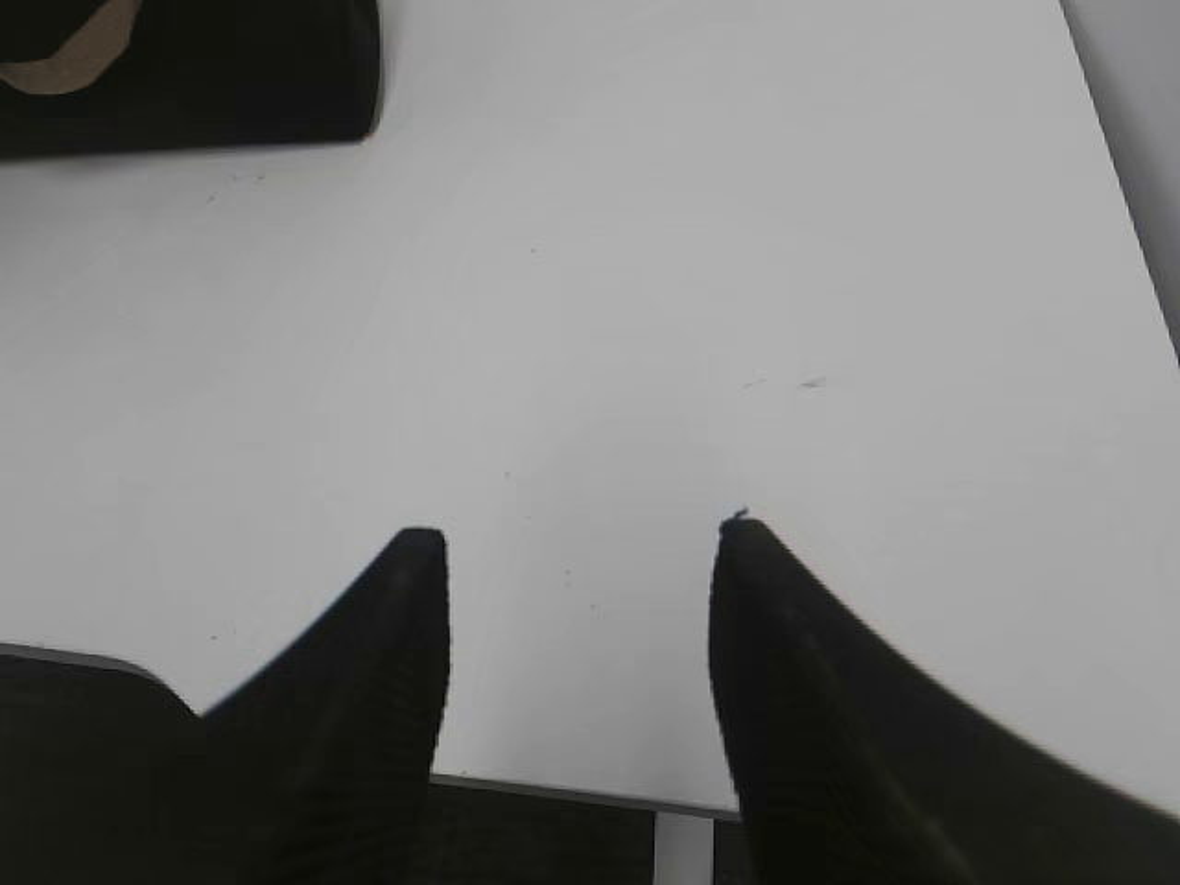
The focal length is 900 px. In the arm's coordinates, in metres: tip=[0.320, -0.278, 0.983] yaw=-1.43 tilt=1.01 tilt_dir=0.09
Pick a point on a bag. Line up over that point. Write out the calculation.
Bag: pixel (222, 76)
Where the gripper would land: (524, 838)
Error right in the picture: about -0.147 m
Error up in the picture: about 0.318 m
Picture right, in the arm's axes = (cos(yaw), sin(yaw)) = (cos(-1.43), sin(-1.43)) = (0.140, -0.990)
Picture up, in the arm's axes = (-sin(yaw), cos(yaw)) = (0.990, 0.140)
Move = error right * picture right + error up * picture up = -0.147 * (0.140, -0.990) + 0.318 * (0.990, 0.140) = (0.294, 0.190) m
Goal = tip + move = (0.320, -0.278) + (0.294, 0.190) = (0.614, -0.088) m
Length of the move = sqrt(0.294^2 + 0.190^2) = 0.350 m
Lined up before the move (within 0.02 m)? 0.350 >= 0.02, so no
